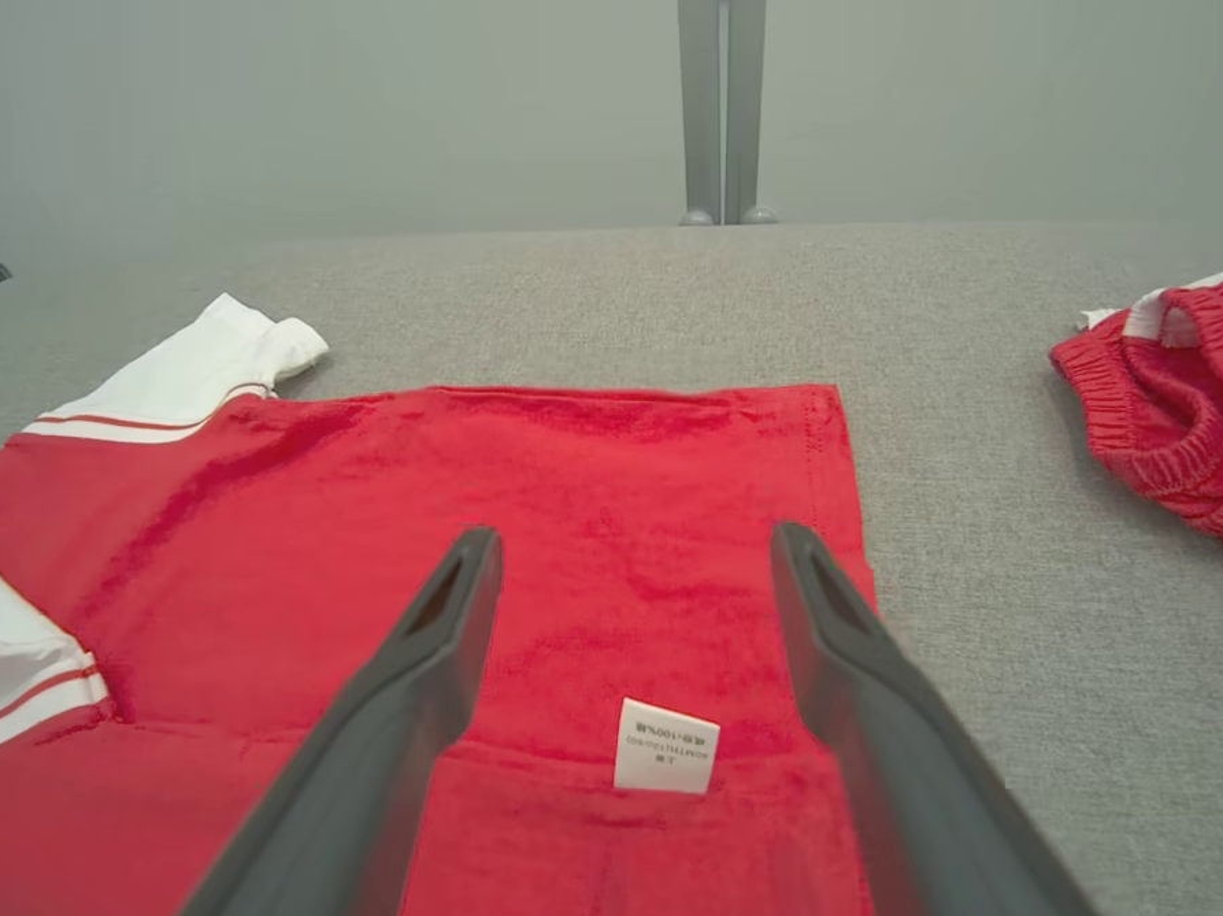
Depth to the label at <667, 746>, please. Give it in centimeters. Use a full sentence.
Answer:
Along the camera's viewing axis, the label at <667, 746> is 17.7 centimeters out.
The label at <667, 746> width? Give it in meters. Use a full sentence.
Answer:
Width-wise, the label at <667, 746> comes in at 0.025 meters.
